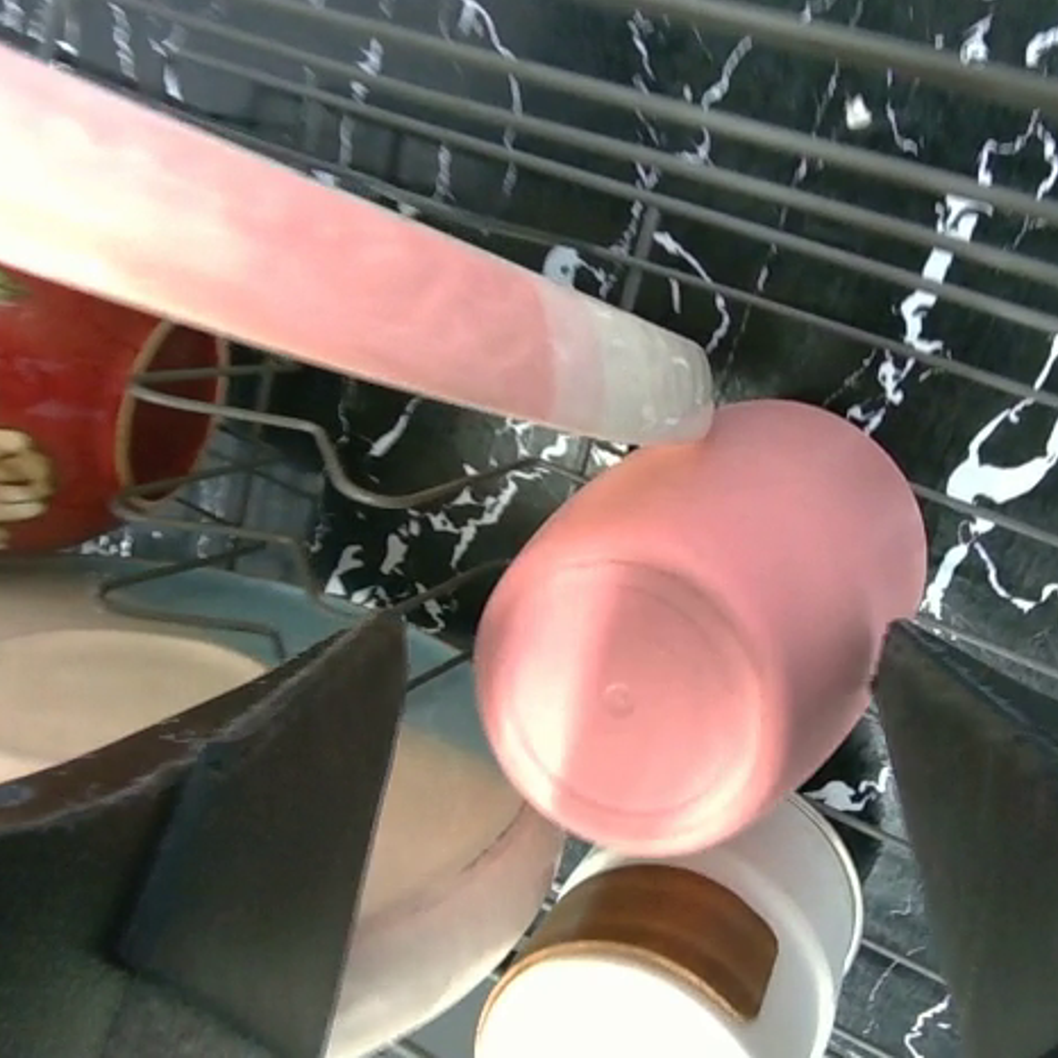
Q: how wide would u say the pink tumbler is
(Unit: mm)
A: 58 millimeters
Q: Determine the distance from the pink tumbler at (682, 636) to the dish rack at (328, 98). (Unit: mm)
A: 233 millimeters
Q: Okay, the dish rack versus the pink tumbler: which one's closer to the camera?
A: The pink tumbler
